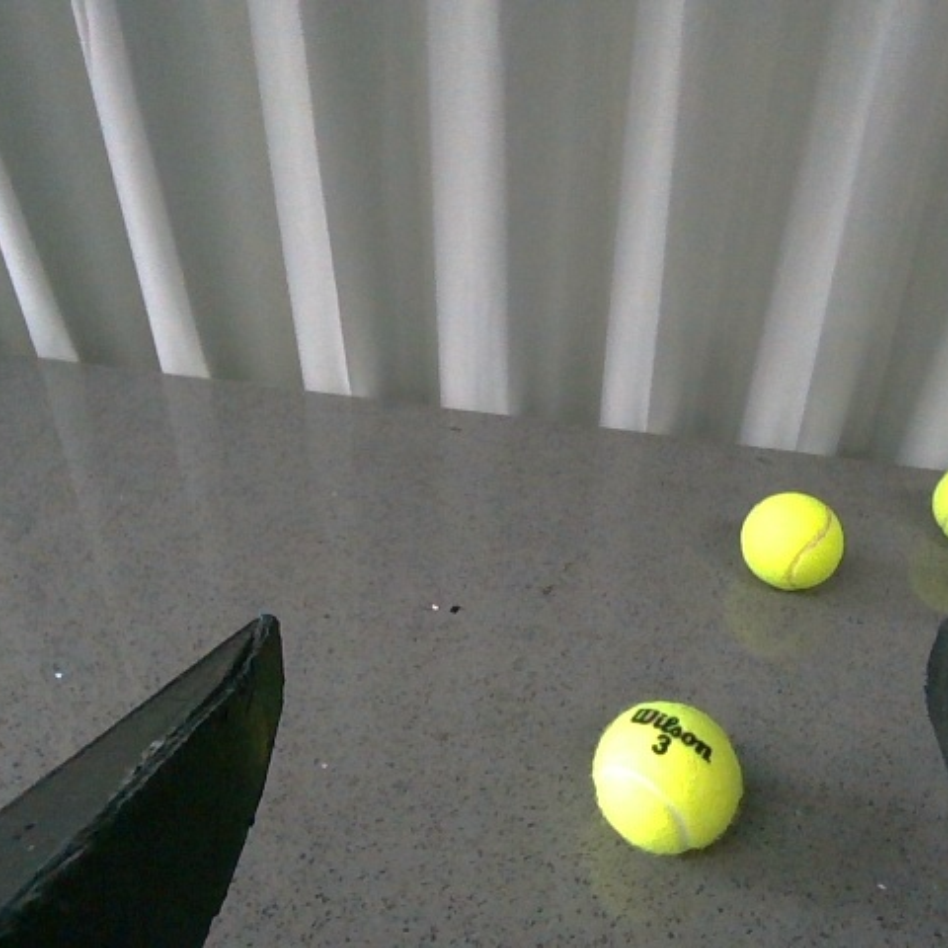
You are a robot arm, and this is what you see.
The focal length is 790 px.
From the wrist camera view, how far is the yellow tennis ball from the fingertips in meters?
0.268 m
